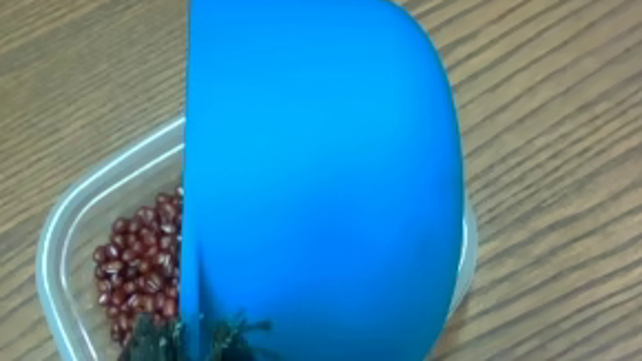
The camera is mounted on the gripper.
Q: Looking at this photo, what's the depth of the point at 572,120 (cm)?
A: 35.5
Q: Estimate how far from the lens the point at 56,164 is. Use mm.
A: 356
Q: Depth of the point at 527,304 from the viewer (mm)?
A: 334
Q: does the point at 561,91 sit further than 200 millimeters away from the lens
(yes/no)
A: Yes
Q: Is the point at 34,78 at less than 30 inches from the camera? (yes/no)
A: Yes
